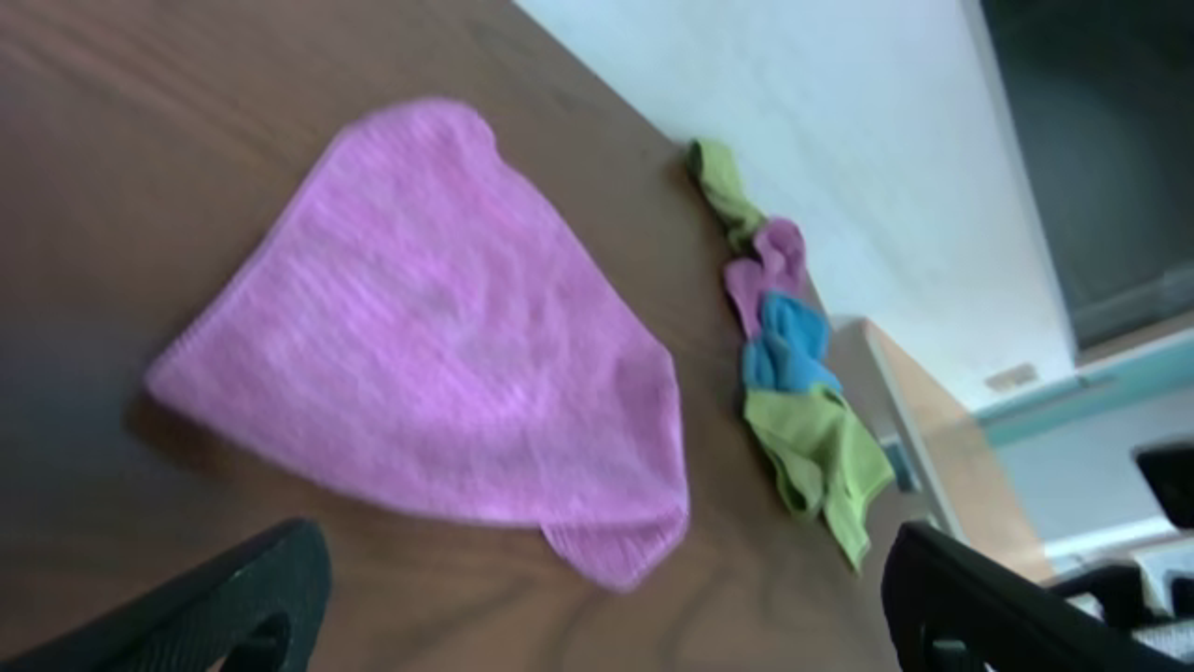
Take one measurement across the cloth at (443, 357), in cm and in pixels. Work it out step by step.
Physical size ≈ 26.2 cm
Endpoints: (278, 225), (675, 544)
Apparent size = √((675 - 278)² + (544 - 225)²) = 509 px
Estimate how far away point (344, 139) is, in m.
0.315
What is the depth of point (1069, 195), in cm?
110.6
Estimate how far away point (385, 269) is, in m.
0.298
